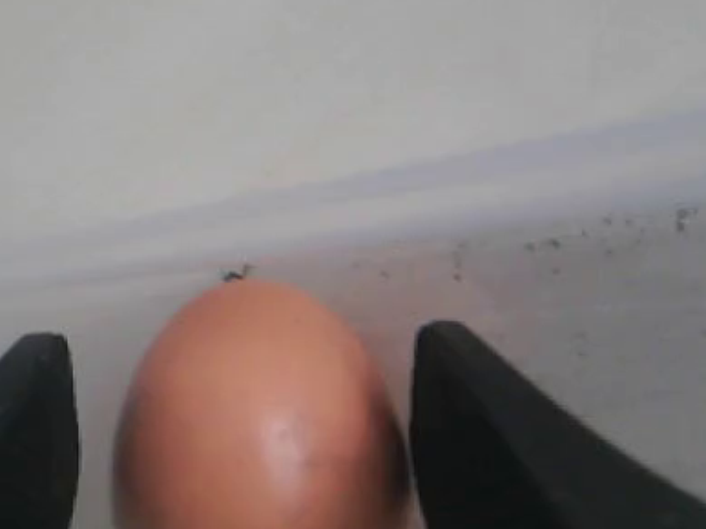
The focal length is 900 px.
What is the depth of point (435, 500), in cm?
10.9
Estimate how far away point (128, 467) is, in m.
0.116
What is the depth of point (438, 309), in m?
0.145
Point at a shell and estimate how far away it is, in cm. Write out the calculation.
Location: (258, 473)
Endpoints: (115, 448), (404, 448)
Span in the image = 404 - 115 = 289 px
Actual span: about 3.7 cm
Distance from the camera = focal length * actual span / span in the image = 900 * 3.7 / 289 = 11.5 cm
